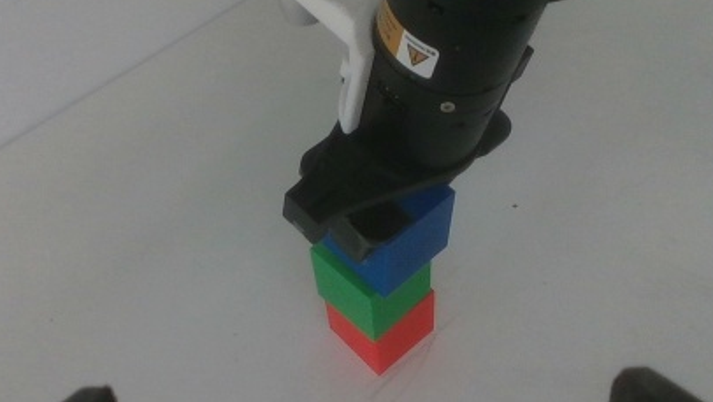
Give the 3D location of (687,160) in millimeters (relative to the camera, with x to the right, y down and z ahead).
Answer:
(251, -30, 612)

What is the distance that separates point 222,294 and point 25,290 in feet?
0.489

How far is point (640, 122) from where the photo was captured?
2.110 ft

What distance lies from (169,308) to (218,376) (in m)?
0.070

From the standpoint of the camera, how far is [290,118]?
684 mm

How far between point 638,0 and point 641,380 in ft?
2.303

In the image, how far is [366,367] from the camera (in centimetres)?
52.3

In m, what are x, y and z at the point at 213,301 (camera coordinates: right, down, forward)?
(-0.103, 0.072, 0.569)

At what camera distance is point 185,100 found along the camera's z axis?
711 millimetres

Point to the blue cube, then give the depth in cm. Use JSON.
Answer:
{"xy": [411, 234], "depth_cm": 40.5}

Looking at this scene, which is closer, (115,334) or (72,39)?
(115,334)

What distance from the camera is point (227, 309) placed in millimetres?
563

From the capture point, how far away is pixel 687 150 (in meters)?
0.619

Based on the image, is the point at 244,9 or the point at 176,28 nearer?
the point at 176,28

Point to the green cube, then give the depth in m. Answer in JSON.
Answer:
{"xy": [350, 283], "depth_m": 0.442}

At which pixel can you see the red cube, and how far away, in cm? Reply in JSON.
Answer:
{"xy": [399, 341], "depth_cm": 50.5}

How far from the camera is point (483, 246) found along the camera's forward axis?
57.8 cm

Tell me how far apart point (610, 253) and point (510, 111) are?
0.525 feet

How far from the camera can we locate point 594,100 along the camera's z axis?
66.4 cm

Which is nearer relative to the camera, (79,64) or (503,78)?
(503,78)
